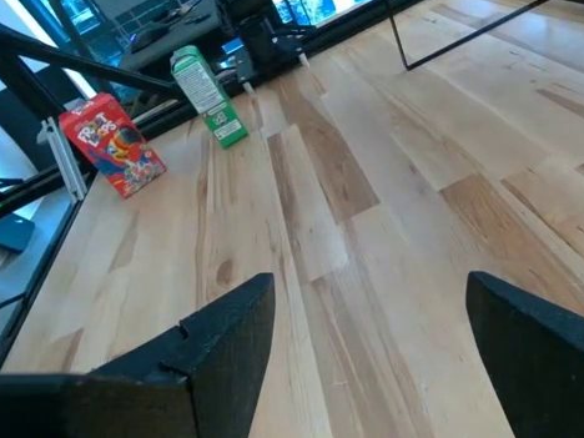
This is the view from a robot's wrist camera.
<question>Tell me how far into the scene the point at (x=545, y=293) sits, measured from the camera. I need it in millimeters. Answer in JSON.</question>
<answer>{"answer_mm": 221}</answer>
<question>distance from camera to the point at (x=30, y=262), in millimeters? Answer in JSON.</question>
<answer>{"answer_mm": 580}</answer>
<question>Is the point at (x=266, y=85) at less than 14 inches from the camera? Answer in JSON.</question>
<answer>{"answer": false}</answer>
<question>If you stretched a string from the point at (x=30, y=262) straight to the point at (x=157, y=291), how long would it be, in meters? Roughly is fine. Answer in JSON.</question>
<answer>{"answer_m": 0.28}</answer>
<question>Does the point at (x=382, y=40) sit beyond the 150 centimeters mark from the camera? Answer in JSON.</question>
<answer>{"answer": false}</answer>
